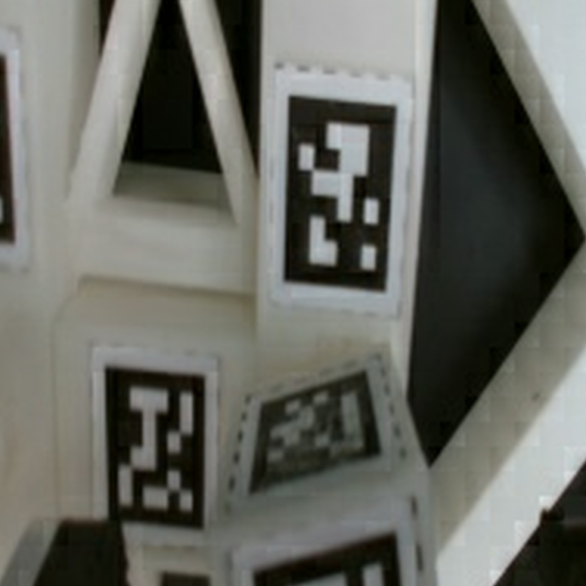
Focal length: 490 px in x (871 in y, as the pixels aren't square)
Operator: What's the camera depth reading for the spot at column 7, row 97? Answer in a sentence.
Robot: The spot at column 7, row 97 sits 8.7cm from the camera.
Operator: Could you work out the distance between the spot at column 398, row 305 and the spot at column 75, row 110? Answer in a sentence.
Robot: The spot at column 398, row 305 and the spot at column 75, row 110 sit about 6.6cm from each other.
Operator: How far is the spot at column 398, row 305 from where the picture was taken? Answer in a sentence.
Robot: The camera's distance to the spot at column 398, row 305 comes out to 9.2cm.
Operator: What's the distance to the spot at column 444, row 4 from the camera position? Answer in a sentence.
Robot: The range from the camera to the spot at column 444, row 4 is 17.8cm.
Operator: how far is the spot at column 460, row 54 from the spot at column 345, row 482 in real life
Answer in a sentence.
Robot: The distance from the spot at column 345, row 482 to the spot at column 460, row 54 is 14.2cm.
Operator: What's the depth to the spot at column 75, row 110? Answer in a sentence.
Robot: The spot at column 75, row 110 sits 9.7cm from the camera.
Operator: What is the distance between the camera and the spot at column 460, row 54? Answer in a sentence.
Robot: Relative to the camera, the spot at column 460, row 54 sits at a depth of 18.1cm.
